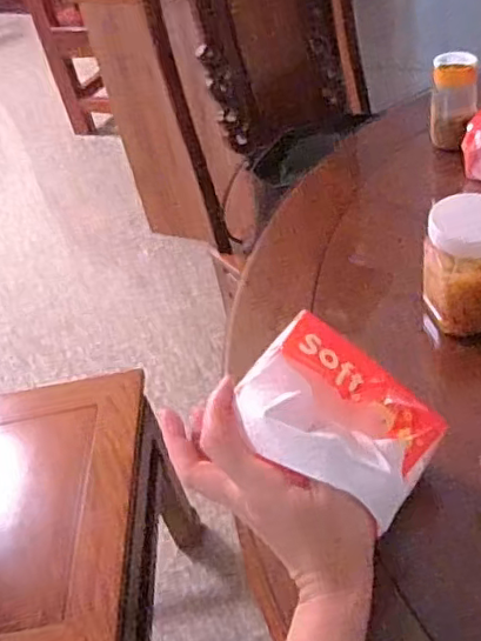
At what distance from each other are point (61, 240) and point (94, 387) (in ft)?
4.407

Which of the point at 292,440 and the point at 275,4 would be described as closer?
the point at 292,440

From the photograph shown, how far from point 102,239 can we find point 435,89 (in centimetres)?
159.6

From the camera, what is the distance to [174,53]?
1114 millimetres

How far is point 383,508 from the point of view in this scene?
388mm

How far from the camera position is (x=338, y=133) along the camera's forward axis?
1320 mm

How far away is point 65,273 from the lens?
2104mm

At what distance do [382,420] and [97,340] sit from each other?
1.520 m

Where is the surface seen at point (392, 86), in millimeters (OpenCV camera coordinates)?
(544, -840, 2300)

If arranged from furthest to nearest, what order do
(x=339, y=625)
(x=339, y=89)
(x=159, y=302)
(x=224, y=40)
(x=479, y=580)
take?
(x=159, y=302), (x=339, y=89), (x=224, y=40), (x=479, y=580), (x=339, y=625)

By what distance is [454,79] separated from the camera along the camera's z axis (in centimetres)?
75.9

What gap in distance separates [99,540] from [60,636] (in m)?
0.118

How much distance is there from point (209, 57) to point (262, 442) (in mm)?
914

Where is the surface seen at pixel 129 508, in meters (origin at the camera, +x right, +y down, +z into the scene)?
(-0.142, 0.247, 0.897)

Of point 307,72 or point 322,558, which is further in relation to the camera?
point 307,72

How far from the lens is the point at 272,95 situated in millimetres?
1219

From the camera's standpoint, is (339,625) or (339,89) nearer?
(339,625)

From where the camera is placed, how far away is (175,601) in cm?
127.5

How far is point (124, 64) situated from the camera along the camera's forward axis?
1811mm

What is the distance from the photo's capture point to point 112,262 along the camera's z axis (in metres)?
2.134

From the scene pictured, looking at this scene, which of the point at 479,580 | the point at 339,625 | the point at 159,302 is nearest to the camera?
the point at 339,625

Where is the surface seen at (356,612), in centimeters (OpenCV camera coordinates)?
(6.5, 16.2, 36.3)

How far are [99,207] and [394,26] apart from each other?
4.004 ft
